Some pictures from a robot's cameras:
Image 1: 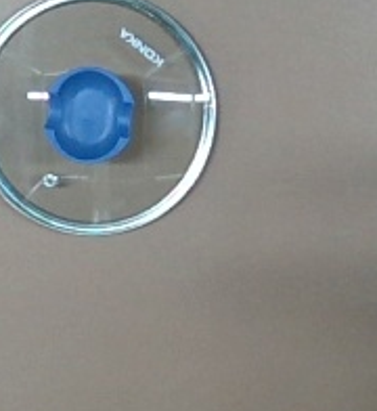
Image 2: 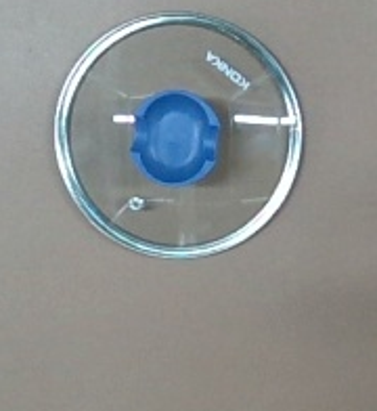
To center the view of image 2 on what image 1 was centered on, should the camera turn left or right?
right

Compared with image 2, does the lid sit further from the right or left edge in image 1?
right

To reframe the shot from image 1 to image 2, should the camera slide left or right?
left

